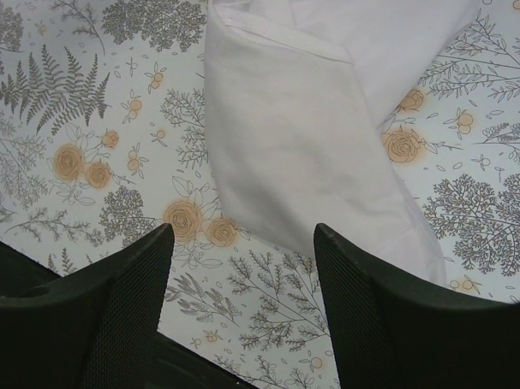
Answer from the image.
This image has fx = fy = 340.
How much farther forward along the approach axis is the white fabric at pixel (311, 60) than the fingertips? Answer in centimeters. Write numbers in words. fifteen centimetres
